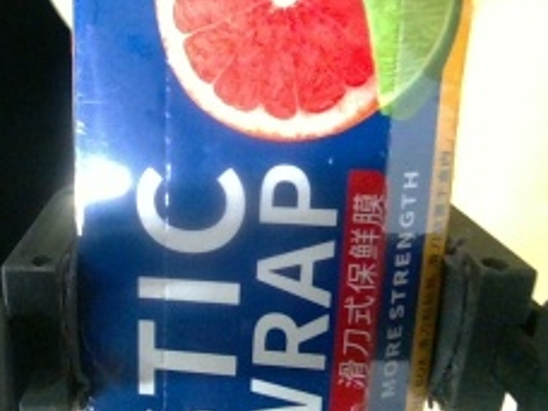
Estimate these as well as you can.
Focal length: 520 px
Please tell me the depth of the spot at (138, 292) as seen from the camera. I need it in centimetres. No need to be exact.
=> Along the camera's viewing axis, the spot at (138, 292) is 8 centimetres out.
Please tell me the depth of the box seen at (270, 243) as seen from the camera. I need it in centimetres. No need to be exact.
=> Along the camera's viewing axis, the box seen at (270, 243) is 8 centimetres out.
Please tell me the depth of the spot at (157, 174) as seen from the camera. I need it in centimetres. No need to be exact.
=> Along the camera's viewing axis, the spot at (157, 174) is 7 centimetres out.
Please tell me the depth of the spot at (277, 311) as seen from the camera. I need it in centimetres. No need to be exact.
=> Along the camera's viewing axis, the spot at (277, 311) is 8 centimetres out.
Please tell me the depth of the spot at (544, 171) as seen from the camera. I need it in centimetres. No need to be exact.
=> Along the camera's viewing axis, the spot at (544, 171) is 23 centimetres out.
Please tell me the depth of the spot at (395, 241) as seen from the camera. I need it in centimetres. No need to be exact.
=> Along the camera's viewing axis, the spot at (395, 241) is 8 centimetres out.
